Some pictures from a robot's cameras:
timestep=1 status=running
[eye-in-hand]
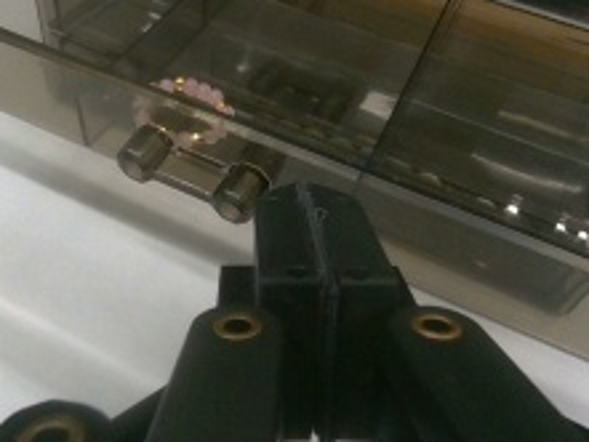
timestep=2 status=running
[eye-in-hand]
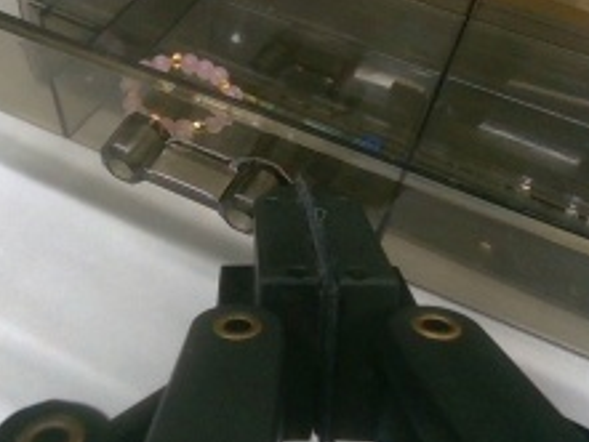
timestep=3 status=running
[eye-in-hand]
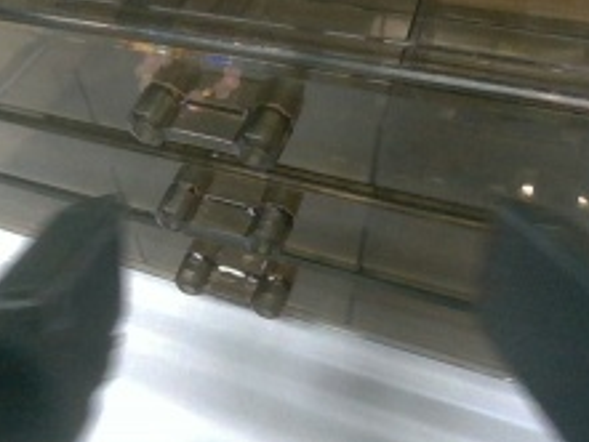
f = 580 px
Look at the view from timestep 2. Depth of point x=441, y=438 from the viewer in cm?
6.0 centimetres
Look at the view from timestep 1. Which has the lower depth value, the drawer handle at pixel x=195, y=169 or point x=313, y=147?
Point x=313, y=147
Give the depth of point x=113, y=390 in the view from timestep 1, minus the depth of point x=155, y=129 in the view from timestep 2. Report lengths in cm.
6.8 centimetres
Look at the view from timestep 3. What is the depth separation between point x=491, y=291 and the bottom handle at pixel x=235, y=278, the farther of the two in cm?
8.2 centimetres
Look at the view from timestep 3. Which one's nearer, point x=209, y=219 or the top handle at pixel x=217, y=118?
The top handle at pixel x=217, y=118
